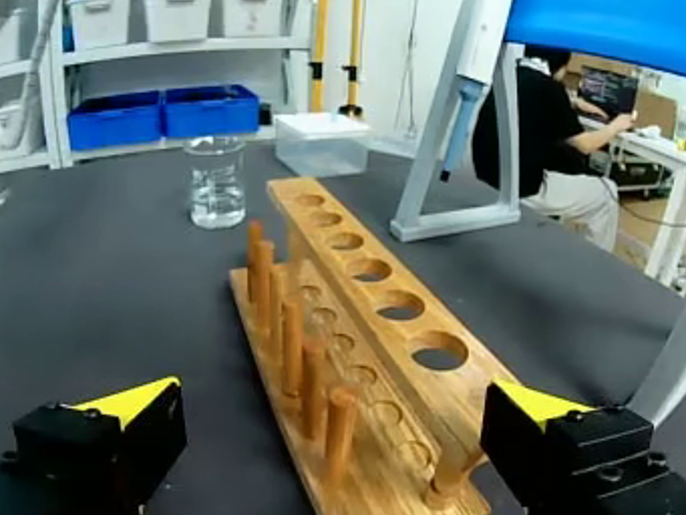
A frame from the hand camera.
Is the point at x=234, y=266 nearer to the camera than the point at x=397, y=17, or the other way round? Answer: the point at x=234, y=266
Between the point at x=397, y=17 and the point at x=79, y=214, how far is it (mm)? No need to be exact. Answer: approximately 2429 millimetres
Distance of the point at x=314, y=65 relative to the point at x=234, y=266 (mm)? No need to be exact. Answer: approximately 1555 millimetres
In this image, which is closer: the point at x=288, y=340 or the point at x=413, y=85? Answer: the point at x=288, y=340
